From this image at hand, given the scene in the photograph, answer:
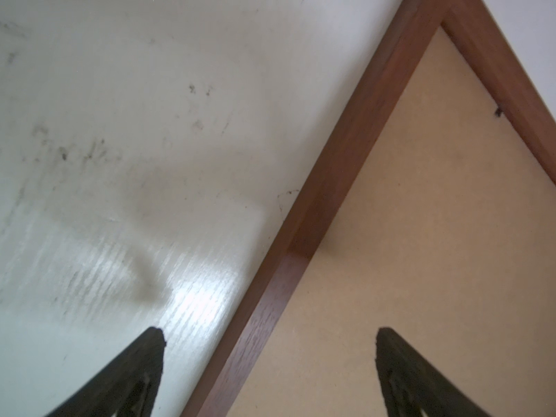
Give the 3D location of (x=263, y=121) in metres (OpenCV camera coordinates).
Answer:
(-0.007, -0.037, 0.106)

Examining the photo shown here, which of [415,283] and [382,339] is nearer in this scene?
[382,339]

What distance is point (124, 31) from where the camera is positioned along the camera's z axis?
0.083m

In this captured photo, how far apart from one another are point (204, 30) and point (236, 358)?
0.450 ft

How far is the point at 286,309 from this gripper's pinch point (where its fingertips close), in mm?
36

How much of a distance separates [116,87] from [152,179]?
3.4cm

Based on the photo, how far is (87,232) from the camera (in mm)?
92

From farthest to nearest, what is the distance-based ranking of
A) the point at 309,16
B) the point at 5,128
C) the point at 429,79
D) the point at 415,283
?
the point at 415,283 → the point at 429,79 → the point at 309,16 → the point at 5,128

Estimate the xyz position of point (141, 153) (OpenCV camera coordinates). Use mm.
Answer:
(-56, -21, 93)

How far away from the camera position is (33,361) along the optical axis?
9.5cm

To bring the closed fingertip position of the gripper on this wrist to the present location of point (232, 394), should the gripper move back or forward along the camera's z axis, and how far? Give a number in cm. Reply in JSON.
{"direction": "forward", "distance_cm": 2.5}

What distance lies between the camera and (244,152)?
106 millimetres

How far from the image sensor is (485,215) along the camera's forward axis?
0.542 feet

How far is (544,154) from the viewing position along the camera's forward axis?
165 millimetres

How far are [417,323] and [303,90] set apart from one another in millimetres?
162

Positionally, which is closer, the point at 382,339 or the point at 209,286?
the point at 382,339

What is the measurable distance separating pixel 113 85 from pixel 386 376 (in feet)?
0.472

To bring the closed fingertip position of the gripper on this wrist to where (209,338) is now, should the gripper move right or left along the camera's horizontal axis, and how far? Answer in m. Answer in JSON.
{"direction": "left", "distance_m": 0.032}

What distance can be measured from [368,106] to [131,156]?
0.104 meters

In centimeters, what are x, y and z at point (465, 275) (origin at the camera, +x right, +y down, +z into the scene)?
(13.6, 4.5, 17.2)

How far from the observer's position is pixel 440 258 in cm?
15.9

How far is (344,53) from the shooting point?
4.41 inches

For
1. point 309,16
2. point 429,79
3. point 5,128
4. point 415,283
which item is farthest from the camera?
point 415,283

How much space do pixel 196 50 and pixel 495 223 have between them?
21.5cm

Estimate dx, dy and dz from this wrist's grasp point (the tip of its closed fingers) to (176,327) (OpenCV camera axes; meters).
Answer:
(-0.046, 0.004, 0.018)

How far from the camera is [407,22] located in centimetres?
10.5
